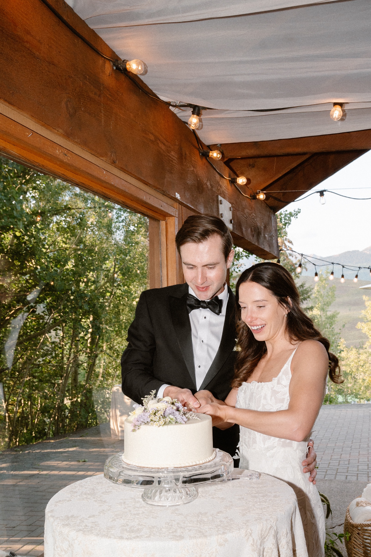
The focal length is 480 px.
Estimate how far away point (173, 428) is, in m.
1.372
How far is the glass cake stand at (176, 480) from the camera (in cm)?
131.9
